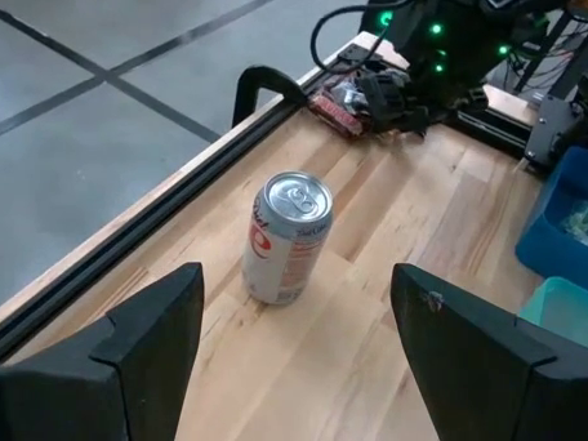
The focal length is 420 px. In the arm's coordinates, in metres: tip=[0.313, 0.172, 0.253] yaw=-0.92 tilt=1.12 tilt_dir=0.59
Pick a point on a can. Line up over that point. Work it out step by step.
Can: pixel (285, 239)
Where the gripper would land: below the image
Error right in the image ≈ 0.024 m
Error up in the image ≈ 0.147 m
Image right, in the arm's axes = (cos(yaw), sin(yaw)) = (cos(-0.92), sin(-0.92)) = (0.606, -0.796)
Image up, in the arm's axes = (-sin(yaw), cos(yaw)) = (0.796, 0.606)
Move = error right * image right + error up * image up = 0.024 * (0.606, -0.796) + 0.147 * (0.796, 0.606) = (0.132, 0.070) m
Goal = tip + move = (0.313, 0.172) + (0.132, 0.070) = (0.445, 0.242) m
Distance to move = sqrt(0.132^2 + 0.070^2) = 0.149 m
Lined up before the move (within 0.02 m)? 0.149 >= 0.02, so no
